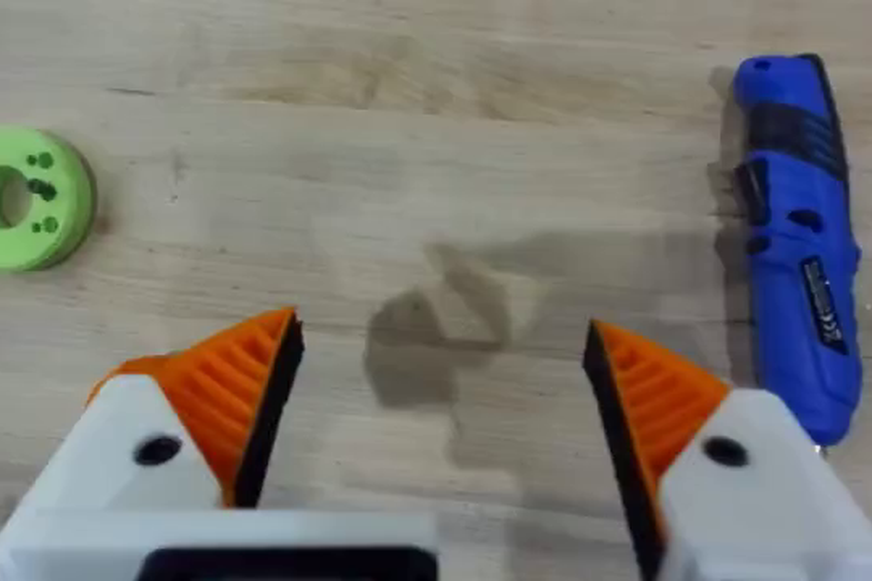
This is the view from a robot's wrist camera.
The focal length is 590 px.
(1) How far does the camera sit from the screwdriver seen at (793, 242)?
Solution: 302 millimetres
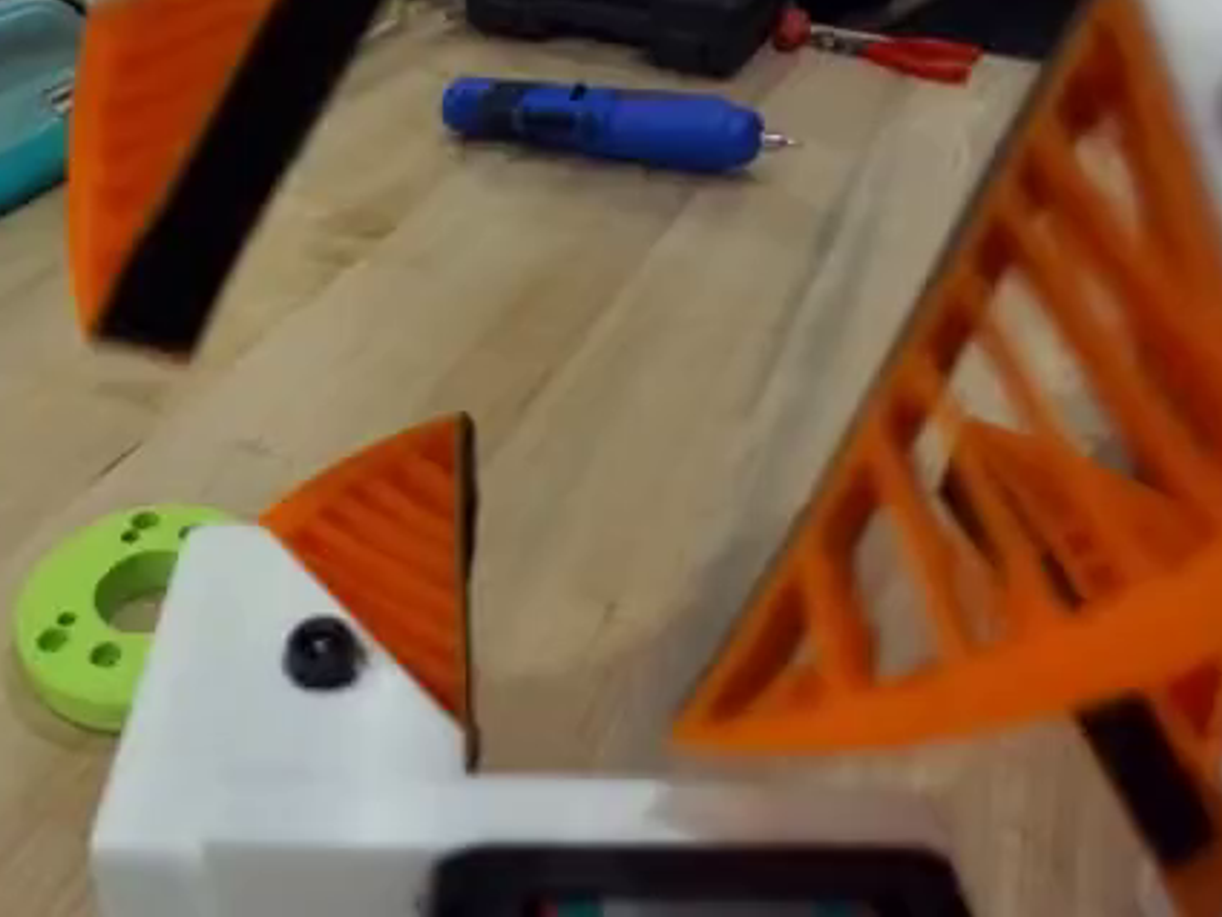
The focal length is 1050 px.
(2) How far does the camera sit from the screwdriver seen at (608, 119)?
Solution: 657 millimetres
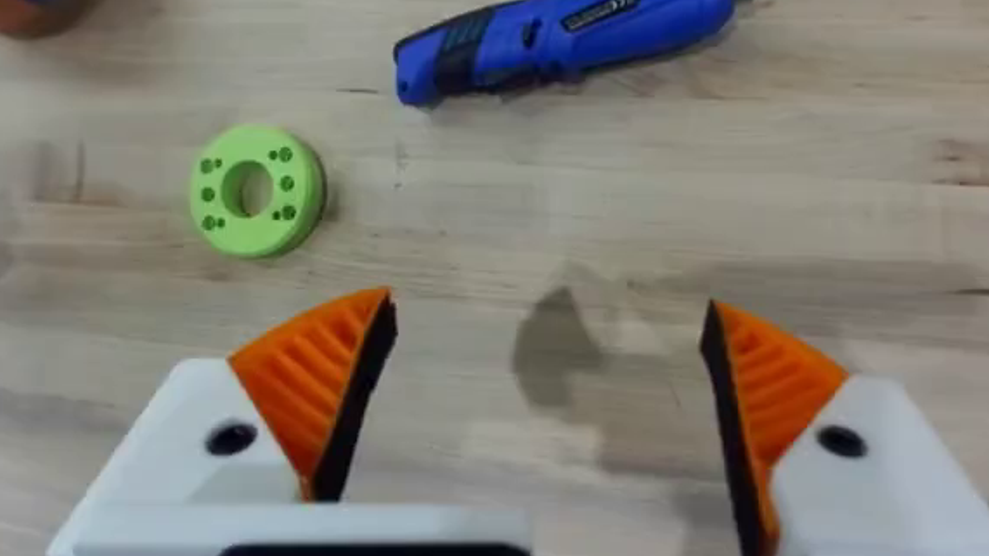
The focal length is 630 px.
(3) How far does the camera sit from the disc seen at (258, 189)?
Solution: 432 millimetres
